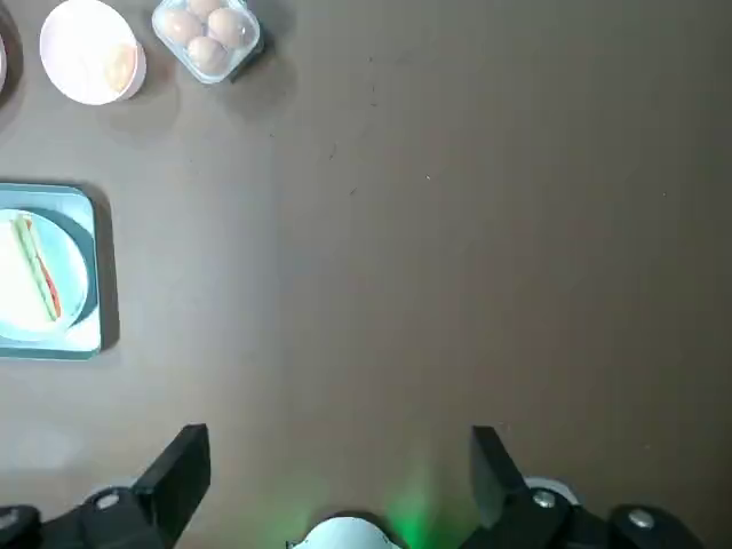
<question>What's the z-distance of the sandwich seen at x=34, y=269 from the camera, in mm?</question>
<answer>592 mm</answer>
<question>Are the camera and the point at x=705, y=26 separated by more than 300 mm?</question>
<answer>yes</answer>
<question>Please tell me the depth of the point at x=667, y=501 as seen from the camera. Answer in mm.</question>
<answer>689 mm</answer>
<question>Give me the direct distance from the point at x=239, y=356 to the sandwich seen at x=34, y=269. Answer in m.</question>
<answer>0.295 m</answer>
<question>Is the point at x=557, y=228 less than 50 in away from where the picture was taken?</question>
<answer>yes</answer>
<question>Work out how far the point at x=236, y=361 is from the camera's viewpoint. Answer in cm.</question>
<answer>65.4 cm</answer>
